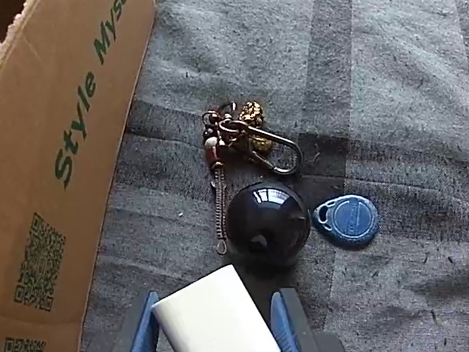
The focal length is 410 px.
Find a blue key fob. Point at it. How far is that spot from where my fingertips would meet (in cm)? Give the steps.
Where the fingertips would meet: pixel (219, 307), depth: about 12.9 cm
Blue key fob: pixel (347, 221), depth: about 19.8 cm
Forward = object depth - fingertip depth = 19.8 - 12.9 = 6.9 cm
Right of the fingertips: about 6.5 cm
Down from the fingertips: about -2.4 cm
Distance = sqrt(forward^2 + right^2 + down^2) = sqrt(6.9^2 + 6.5^2 + (-2.4)^2) = 9.8 cm
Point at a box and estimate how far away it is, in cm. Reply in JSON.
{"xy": [66, 108], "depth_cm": 14.7}
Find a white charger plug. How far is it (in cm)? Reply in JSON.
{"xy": [218, 338], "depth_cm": 10.1}
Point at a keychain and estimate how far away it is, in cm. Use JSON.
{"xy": [247, 134], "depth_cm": 21.7}
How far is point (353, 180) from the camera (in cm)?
20.9
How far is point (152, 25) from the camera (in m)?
0.250
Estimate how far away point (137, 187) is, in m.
0.211
